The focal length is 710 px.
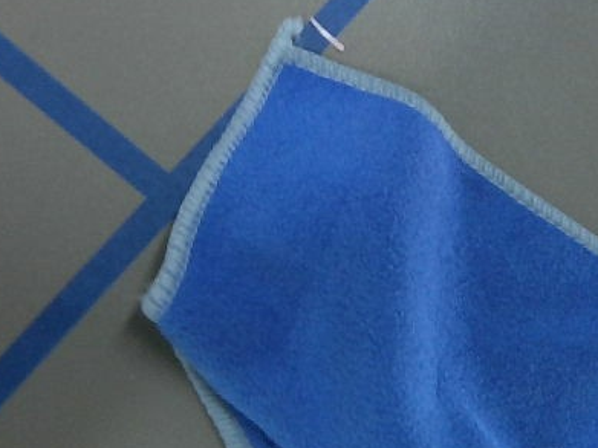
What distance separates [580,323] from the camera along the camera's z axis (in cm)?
23.9

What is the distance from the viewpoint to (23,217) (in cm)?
22.2

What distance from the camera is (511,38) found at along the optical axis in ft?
0.778

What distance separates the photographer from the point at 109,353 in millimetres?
226

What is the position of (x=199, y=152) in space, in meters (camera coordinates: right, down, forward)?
(-0.032, -0.023, 0.229)

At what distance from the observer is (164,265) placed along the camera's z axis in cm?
22.4

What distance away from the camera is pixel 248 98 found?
22.7 centimetres

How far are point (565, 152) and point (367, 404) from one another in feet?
0.361

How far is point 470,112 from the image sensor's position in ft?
0.775

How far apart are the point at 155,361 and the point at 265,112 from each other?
3.34 inches

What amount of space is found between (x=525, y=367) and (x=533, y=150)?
0.244ft

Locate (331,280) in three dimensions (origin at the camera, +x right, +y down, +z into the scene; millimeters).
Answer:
(10, 17, 220)

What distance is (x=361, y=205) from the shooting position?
0.721ft

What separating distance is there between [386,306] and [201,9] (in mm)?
111

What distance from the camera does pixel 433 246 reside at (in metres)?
0.227

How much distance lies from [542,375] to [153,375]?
0.127 metres

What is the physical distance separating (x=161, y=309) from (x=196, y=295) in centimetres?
1.1

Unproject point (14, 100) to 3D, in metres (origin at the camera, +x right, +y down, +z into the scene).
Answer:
(-0.086, -0.038, 0.221)
